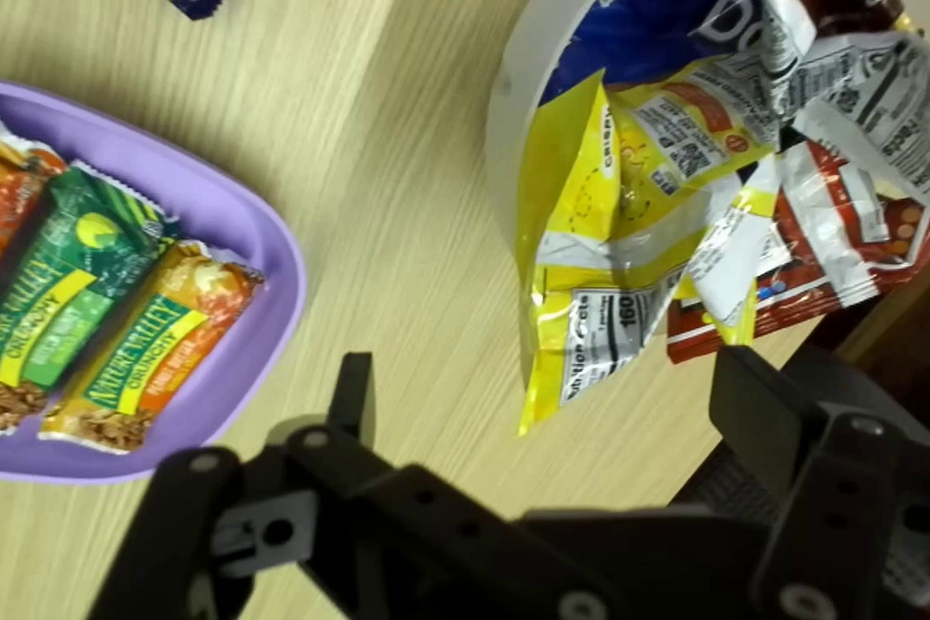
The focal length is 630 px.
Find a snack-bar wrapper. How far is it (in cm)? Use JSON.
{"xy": [192, 300], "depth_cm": 28.2}
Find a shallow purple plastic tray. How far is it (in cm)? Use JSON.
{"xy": [231, 218], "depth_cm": 29.1}
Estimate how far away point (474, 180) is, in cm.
32.8
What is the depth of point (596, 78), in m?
0.207
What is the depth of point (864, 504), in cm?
9.0
